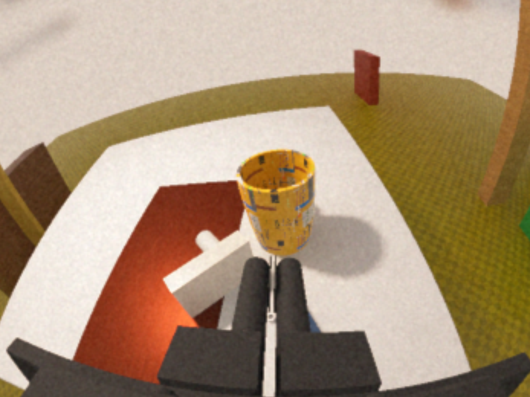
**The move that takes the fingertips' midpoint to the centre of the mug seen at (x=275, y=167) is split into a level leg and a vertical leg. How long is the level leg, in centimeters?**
21

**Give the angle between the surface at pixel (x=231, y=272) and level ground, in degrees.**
90

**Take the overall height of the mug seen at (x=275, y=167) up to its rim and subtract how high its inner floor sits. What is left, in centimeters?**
11

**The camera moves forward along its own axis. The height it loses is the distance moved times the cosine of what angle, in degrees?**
52

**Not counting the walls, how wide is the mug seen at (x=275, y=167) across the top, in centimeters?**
9

